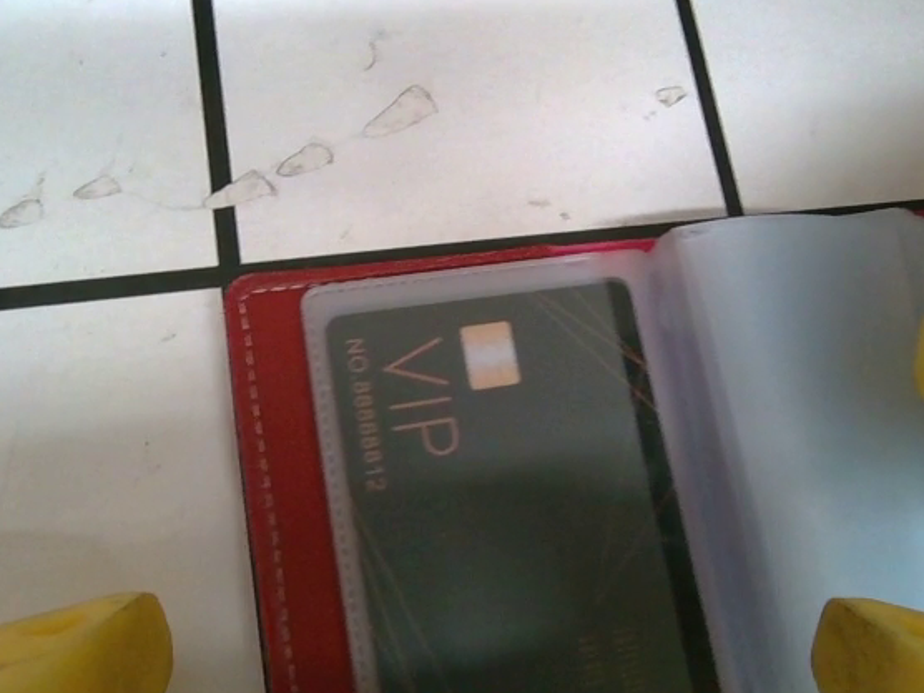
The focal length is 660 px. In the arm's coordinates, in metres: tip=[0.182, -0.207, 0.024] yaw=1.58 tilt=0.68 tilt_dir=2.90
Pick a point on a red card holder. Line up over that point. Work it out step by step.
Red card holder: at (294, 567)
Where the gripper would land: (474, 615)
Offset right in the picture ≈ -0.029 m
Offset up in the picture ≈ 0.008 m
Picture right, in the arm's axes = (cos(yaw), sin(yaw)) = (cos(1.58), sin(1.58)) = (-0.009, 1.000)
Picture up, in the arm's axes = (-sin(yaw), cos(yaw)) = (-1.000, -0.009)
Move = offset right * picture right + offset up * picture up = -0.029 * (-0.009, 1.000) + 0.008 * (-1.000, -0.009) = (-0.008, -0.029) m
Target = tip + move = (0.182, -0.207) + (-0.008, -0.029) = (0.174, -0.236) m
Length of the move = sqrt((-0.008)^2 + (-0.029)^2) = 0.030 m
Lined up already (within 0.02 m)? 0.030 >= 0.02, so no
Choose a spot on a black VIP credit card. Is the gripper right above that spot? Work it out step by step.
Black VIP credit card: at (539, 647)
Where the gripper would land: (474, 615)
Offset right in the picture ≈ 0.011 m
Offset up in the picture ≈ -0.005 m
Picture right, in the arm's axes = (cos(yaw), sin(yaw)) = (cos(1.58), sin(1.58)) = (-0.009, 1.000)
Picture up, in the arm's axes = (-sin(yaw), cos(yaw)) = (-1.000, -0.009)
Move = offset right * picture right + offset up * picture up = 0.011 * (-0.009, 1.000) + (-0.005) * (-1.000, -0.009) = (0.005, 0.011) m
Target = tip + move = (0.182, -0.207) + (0.005, 0.011) = (0.187, -0.196) m
Length of the move = sqrt(0.005^2 + 0.011^2) = 0.012 m
Lined up (within 0.02 m)? 0.012 < 0.02, so yes
